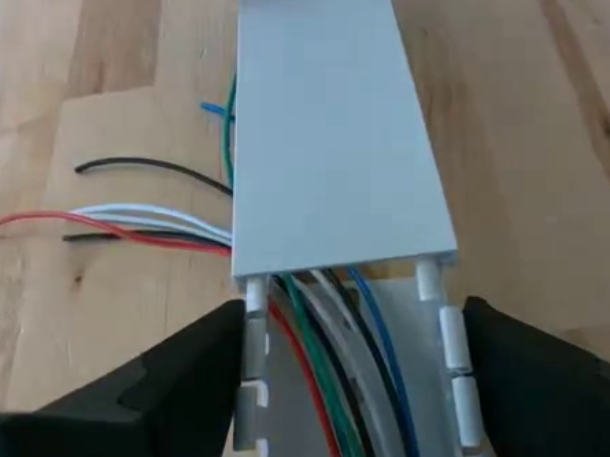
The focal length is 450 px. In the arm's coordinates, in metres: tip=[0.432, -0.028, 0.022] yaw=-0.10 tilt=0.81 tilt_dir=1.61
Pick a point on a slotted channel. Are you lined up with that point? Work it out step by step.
Slotted channel: at (448, 353)
Going straight down, the gripper lands at: (352, 335)
Gap right in the picture ≈ 0.021 m
Gap up in the picture ≈ -0.011 m
Picture right, in the arm's axes = (cos(yaw), sin(yaw)) = (cos(-0.10), sin(-0.10)) = (0.995, -0.100)
Picture up, in the arm's axes = (-sin(yaw), cos(yaw)) = (0.100, 0.995)
Move = gap right * picture right + gap up * picture up = 0.021 * (0.995, -0.100) + (-0.011) * (0.100, 0.995) = (0.020, -0.013) m
Target = tip + move = (0.432, -0.028) + (0.020, -0.013) = (0.452, -0.041) m
Distance to move = sqrt(0.020^2 + (-0.013)^2) = 0.024 m
Lined up (within 0.02 m)? 0.024 >= 0.02, so no
